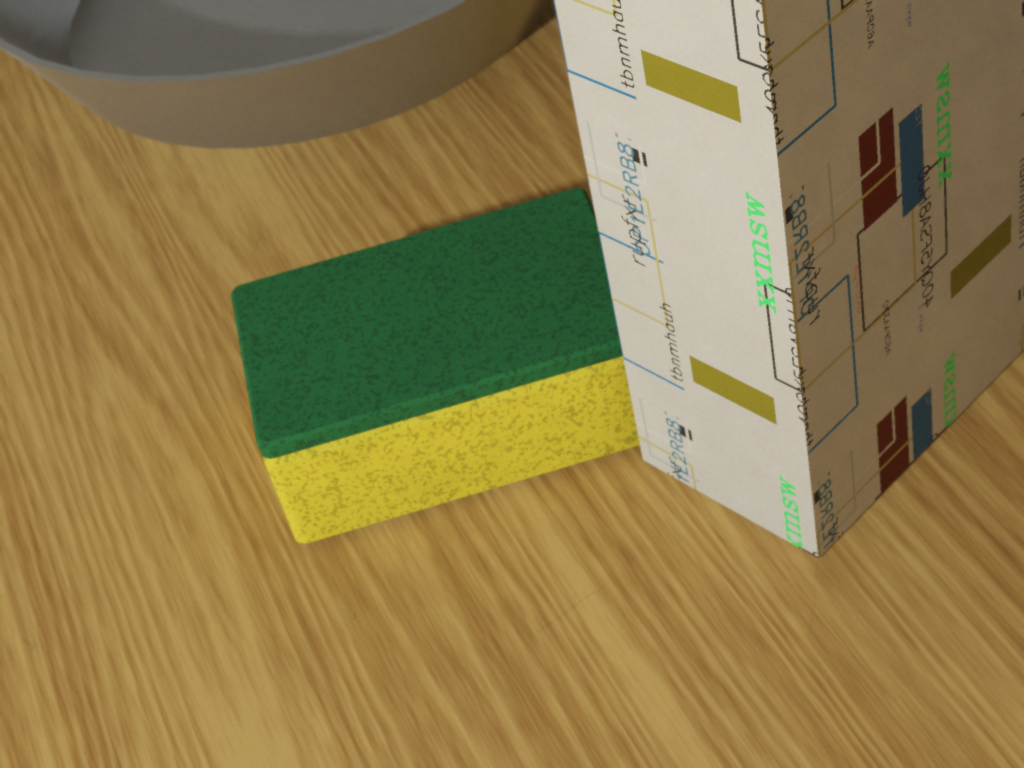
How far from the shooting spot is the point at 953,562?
1.434 feet

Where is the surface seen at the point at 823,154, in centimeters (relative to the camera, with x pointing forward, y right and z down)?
(37.2, 6.3, -4.7)

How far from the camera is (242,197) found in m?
0.595

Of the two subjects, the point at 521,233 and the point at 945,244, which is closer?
the point at 945,244

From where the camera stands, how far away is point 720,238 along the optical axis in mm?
391

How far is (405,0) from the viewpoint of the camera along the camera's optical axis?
2.151ft

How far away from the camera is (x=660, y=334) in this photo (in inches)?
17.05

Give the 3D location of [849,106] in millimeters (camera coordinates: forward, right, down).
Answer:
(372, 69, -57)

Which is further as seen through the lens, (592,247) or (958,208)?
(592,247)

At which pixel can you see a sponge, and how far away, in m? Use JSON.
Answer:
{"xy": [435, 365], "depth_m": 0.461}

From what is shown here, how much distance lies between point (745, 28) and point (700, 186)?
0.049 m

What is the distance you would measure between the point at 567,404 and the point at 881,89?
0.126m

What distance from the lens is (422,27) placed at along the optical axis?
0.570 m

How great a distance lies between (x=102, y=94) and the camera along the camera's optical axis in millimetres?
593

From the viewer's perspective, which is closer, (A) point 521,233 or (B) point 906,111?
(B) point 906,111

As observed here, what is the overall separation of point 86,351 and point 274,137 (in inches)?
4.05

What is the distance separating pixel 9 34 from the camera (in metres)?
0.633

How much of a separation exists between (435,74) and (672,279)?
0.693ft
